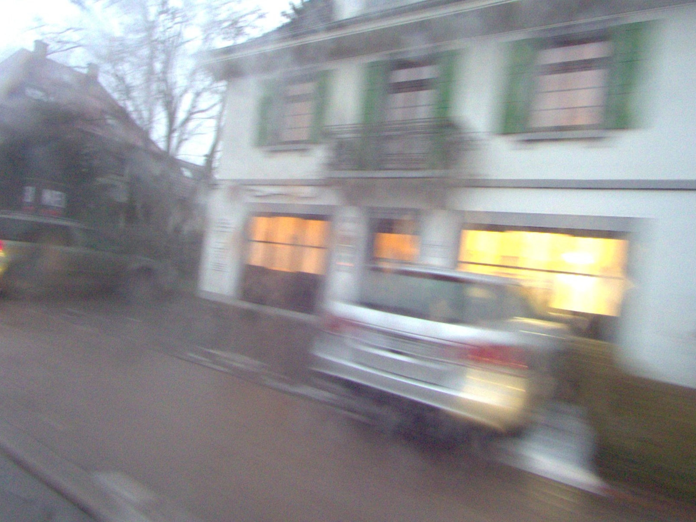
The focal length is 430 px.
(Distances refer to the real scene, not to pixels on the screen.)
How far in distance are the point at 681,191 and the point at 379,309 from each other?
591 cm

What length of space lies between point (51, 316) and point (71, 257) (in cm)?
216

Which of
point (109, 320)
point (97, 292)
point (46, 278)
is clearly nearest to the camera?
point (109, 320)

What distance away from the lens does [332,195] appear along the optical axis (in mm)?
9907

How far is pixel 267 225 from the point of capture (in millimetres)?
11236

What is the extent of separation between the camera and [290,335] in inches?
315

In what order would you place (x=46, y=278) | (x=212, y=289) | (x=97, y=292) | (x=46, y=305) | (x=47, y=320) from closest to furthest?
(x=47, y=320)
(x=46, y=305)
(x=46, y=278)
(x=97, y=292)
(x=212, y=289)

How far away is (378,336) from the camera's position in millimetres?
3722

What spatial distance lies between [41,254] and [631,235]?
10.7 meters

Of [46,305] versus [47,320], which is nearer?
[47,320]

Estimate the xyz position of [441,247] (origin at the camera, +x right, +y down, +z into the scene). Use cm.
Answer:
(187, -26, 857)

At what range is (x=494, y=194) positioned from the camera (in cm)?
810

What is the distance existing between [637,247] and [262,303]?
782 centimetres

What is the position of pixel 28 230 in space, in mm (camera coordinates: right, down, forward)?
(-6164, -571, 8209)

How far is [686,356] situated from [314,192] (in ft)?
24.8

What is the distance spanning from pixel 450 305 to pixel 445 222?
17.1 ft

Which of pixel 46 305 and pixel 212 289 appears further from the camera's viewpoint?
pixel 212 289

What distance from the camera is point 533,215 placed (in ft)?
25.3

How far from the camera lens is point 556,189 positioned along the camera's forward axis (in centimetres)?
756

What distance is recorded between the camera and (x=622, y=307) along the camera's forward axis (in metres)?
6.96

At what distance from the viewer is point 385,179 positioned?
8.57 meters

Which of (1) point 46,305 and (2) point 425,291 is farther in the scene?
(1) point 46,305

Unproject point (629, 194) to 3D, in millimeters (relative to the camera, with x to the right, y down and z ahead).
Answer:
(4548, -1036, 7028)
